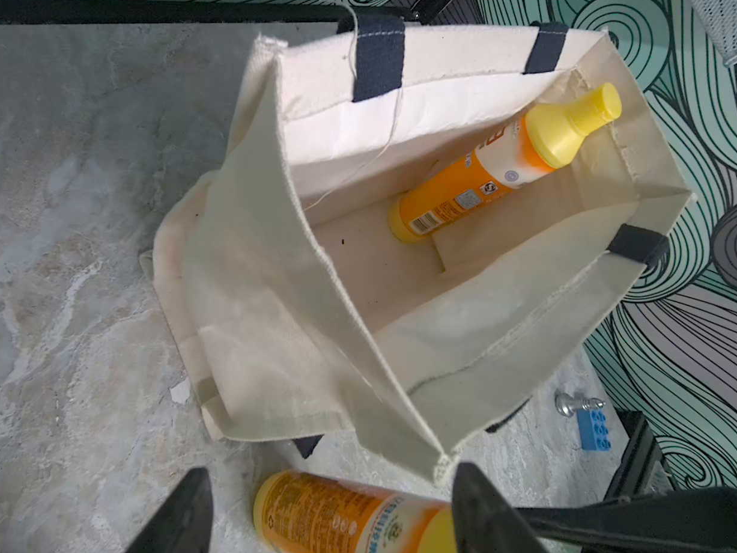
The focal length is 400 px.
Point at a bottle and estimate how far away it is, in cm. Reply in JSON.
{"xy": [533, 146], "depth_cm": 33.2}
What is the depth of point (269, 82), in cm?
13.5
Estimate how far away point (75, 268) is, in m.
0.299
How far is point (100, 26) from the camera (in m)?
0.368
